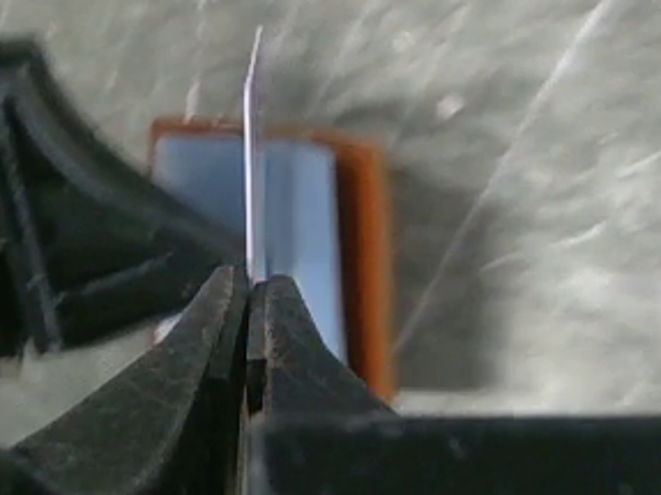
Estimate the distance between the camera and the spot at pixel x=500, y=178.
~312 mm
What is the true 3D distance from the spot at pixel x=500, y=178 to the spot at pixel x=153, y=79?
~164 mm
camera to the spot at pixel x=408, y=240 distance pls
~334 mm
From where the camera stands, is the spot at pixel x=507, y=275 or the spot at pixel x=58, y=438 closer?
The spot at pixel x=58, y=438
